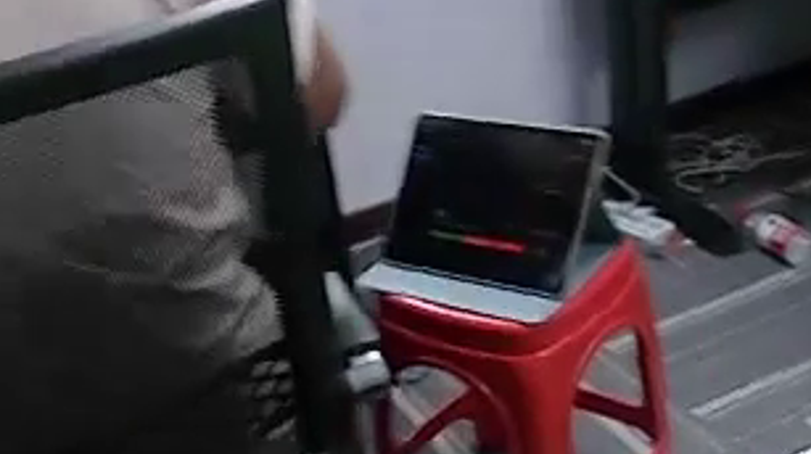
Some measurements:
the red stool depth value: 1.33 m
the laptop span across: 0.25 m
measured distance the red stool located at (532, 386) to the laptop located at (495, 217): 0.20 m
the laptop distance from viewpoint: 1.37 m
